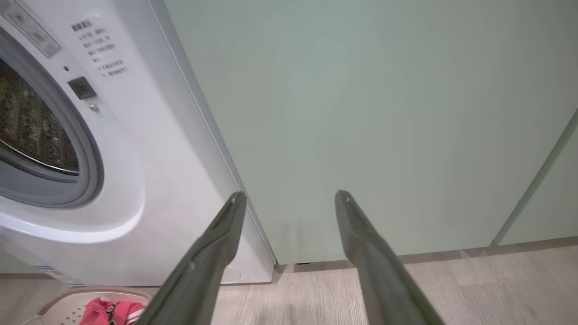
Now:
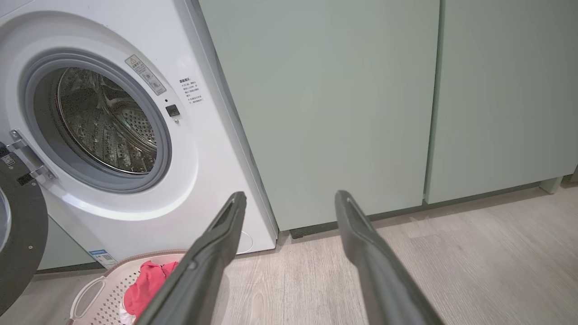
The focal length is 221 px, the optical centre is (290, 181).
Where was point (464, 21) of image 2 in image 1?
out of view
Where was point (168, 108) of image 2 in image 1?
[73, 84]
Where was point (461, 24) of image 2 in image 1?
out of view
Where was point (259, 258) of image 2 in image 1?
[250, 289]
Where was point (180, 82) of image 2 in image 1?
[75, 30]
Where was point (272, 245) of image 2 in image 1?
[268, 278]
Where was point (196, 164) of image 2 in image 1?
[142, 181]
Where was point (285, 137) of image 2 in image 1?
[295, 146]
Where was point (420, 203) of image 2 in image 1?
[487, 244]
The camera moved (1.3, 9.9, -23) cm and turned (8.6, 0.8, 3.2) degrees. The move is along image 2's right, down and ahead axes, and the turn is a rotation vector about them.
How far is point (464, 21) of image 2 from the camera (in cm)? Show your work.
Same point in image 1: out of view, so can't triangulate
Estimated depth ≈ 39.4 cm
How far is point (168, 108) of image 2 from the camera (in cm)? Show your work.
Same point in image 1: (73, 84)
Lens distortion: too large to triangulate
Estimated depth ≈ 47.3 cm
